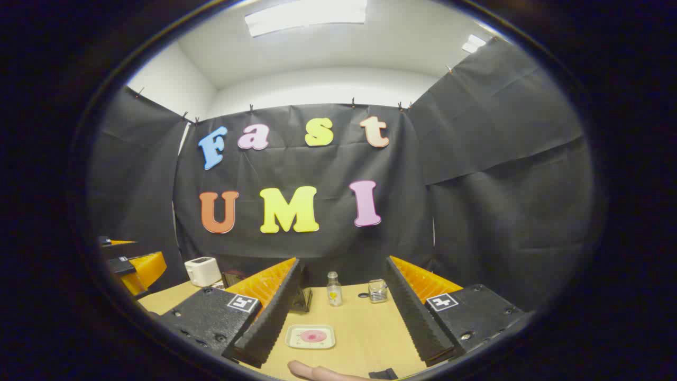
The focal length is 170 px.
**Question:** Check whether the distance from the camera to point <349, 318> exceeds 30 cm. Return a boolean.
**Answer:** true

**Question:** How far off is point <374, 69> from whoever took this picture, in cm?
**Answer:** 181.2

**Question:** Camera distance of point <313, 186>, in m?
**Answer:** 1.041

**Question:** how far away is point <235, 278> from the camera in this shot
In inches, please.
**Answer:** 21.5

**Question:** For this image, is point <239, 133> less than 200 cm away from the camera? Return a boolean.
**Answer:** true

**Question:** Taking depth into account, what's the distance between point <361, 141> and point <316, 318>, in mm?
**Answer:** 1187

